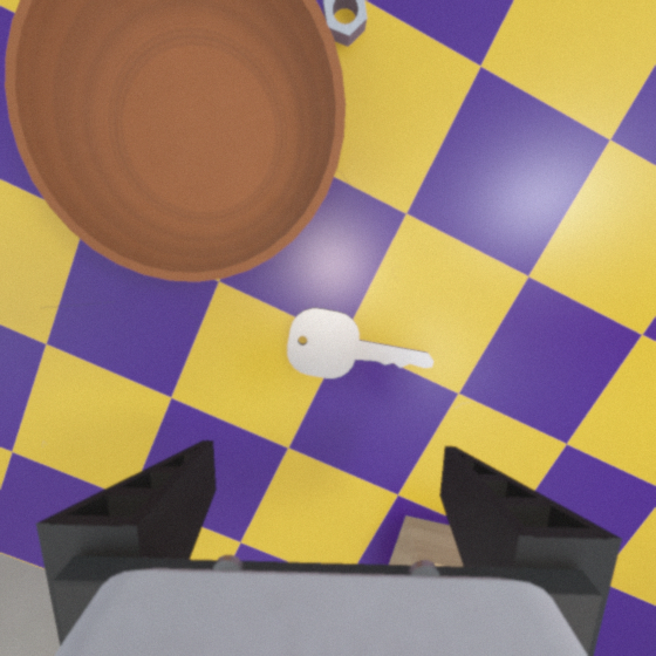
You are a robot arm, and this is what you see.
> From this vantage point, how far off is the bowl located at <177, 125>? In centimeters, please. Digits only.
12.2
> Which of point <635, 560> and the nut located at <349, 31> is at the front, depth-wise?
nut located at <349, 31>
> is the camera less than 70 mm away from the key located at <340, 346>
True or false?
false
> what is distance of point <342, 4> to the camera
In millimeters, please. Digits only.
116
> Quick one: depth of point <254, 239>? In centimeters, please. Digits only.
12.1
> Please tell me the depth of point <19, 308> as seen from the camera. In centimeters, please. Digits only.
14.0
